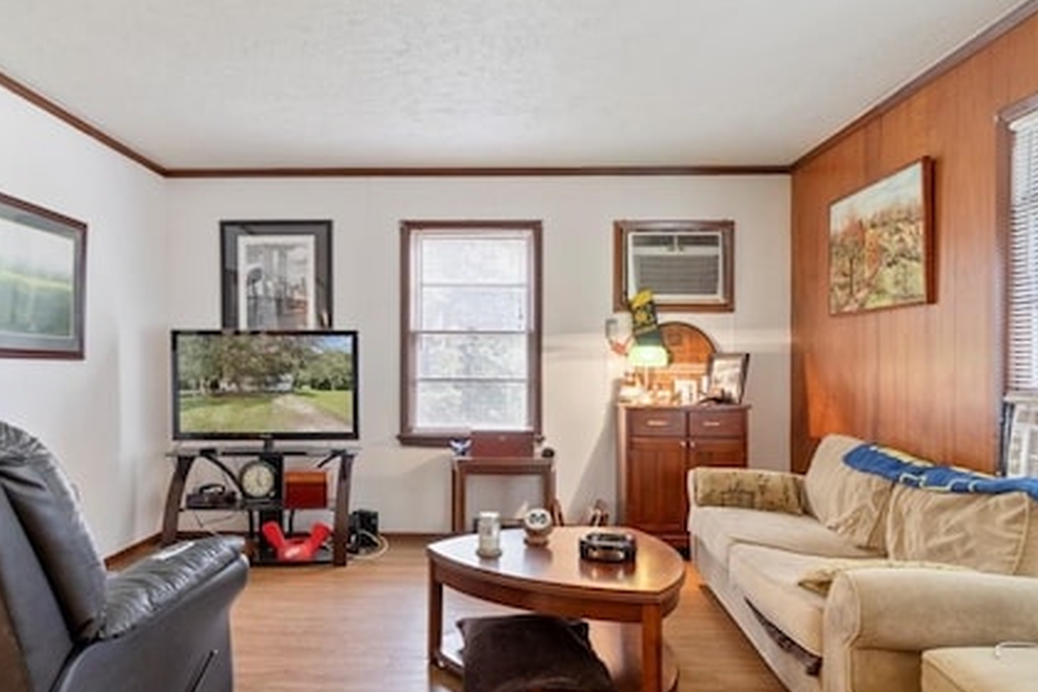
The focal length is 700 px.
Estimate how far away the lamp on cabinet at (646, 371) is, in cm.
448.8
